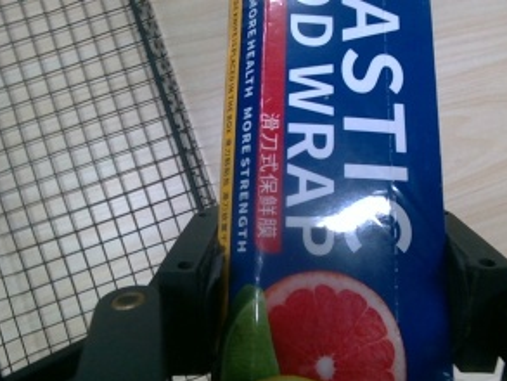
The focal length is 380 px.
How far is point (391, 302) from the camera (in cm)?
7.7
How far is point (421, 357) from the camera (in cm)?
7.5
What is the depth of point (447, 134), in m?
0.255
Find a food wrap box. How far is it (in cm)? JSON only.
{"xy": [336, 342], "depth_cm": 7.5}
